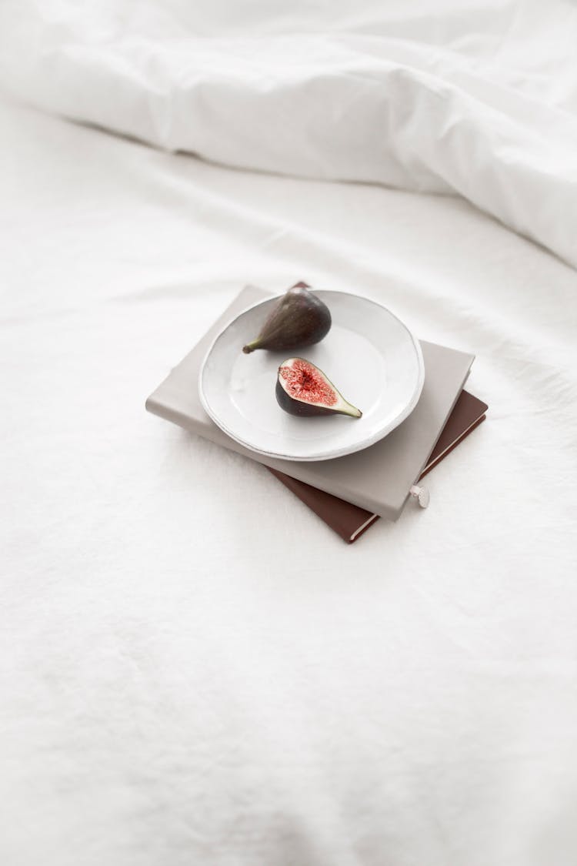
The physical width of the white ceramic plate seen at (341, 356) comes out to 17 cm.
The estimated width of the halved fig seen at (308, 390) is 4 cm.
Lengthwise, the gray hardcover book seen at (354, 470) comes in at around 21 cm.
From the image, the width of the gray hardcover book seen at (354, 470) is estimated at 15 cm.
